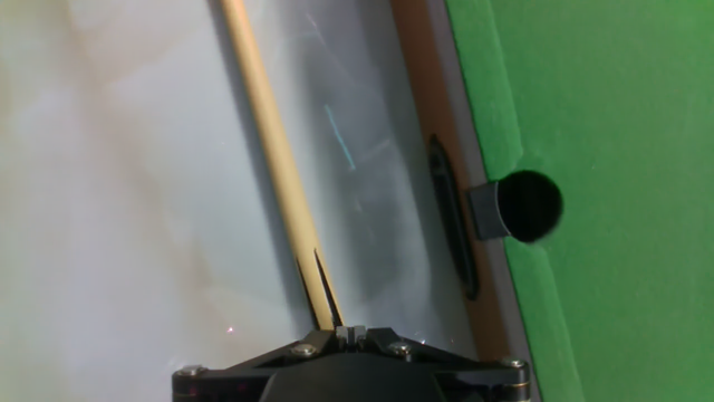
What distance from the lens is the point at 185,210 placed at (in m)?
0.283

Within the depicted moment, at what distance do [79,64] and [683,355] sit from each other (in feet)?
1.132

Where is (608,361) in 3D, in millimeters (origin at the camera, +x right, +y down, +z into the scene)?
(117, 78, 240)

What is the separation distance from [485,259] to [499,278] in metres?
0.010

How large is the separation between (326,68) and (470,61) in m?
0.097

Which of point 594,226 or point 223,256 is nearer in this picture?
point 594,226

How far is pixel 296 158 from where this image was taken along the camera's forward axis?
28.6cm

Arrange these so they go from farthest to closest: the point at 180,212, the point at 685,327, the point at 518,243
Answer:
the point at 180,212 > the point at 685,327 > the point at 518,243

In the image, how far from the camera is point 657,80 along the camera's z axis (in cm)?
24.0

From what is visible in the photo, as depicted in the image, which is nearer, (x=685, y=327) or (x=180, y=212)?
(x=685, y=327)

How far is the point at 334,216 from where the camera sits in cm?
28.8

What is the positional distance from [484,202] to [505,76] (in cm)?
5.6

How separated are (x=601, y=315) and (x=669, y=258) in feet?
0.140

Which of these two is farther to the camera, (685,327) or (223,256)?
(223,256)

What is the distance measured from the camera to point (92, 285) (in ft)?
0.924

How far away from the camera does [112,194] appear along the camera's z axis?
0.281 meters

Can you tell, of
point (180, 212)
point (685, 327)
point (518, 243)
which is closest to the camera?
point (518, 243)

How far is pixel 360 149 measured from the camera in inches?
11.34

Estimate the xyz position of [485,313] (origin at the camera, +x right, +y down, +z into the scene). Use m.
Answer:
(0.062, 0.058, 0.250)

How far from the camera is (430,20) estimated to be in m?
0.219

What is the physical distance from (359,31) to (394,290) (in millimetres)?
149

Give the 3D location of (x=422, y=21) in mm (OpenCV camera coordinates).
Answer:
(28, -80, 231)

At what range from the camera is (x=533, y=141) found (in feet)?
0.777
